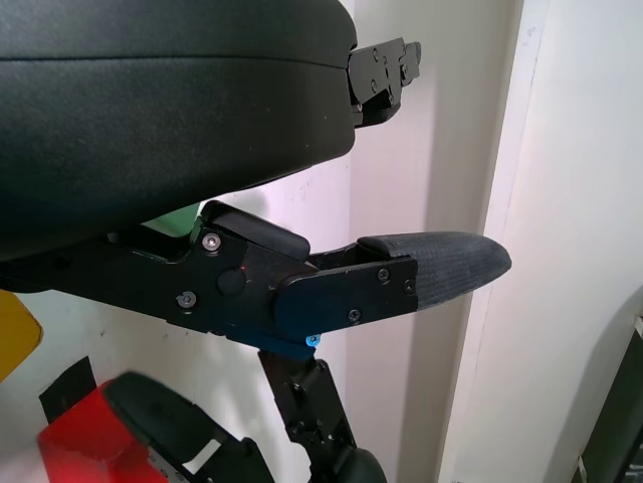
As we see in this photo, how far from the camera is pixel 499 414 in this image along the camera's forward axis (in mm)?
756

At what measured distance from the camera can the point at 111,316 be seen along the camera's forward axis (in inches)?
9.22

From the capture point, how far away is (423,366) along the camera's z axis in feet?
2.475

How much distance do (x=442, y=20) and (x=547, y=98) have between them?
0.580 ft

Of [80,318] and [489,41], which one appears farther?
[489,41]

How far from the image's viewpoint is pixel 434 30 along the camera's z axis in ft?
1.782

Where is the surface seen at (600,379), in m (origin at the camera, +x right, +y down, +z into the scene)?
(0.487, 0.245, 0.681)

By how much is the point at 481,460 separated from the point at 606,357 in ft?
1.101

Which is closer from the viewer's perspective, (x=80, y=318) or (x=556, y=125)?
(x=80, y=318)

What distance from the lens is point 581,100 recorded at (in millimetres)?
523

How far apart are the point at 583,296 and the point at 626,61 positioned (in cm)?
34.4

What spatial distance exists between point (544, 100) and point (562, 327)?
0.374 m

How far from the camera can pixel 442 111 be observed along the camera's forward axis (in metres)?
0.579

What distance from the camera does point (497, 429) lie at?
77.2 centimetres

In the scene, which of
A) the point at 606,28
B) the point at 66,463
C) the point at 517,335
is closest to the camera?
the point at 66,463

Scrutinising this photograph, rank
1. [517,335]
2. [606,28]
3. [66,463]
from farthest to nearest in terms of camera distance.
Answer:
[517,335] > [606,28] > [66,463]

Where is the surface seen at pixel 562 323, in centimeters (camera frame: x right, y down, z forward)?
(40.3, 14.1, 65.5)

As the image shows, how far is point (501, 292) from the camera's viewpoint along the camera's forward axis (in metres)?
0.655

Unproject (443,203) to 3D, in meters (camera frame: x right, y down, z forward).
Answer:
(0.195, -0.057, 0.628)

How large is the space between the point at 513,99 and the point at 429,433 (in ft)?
2.173

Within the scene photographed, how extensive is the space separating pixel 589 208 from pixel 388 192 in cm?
29.4

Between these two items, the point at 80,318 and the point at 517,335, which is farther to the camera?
the point at 517,335

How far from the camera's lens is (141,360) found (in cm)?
26.6
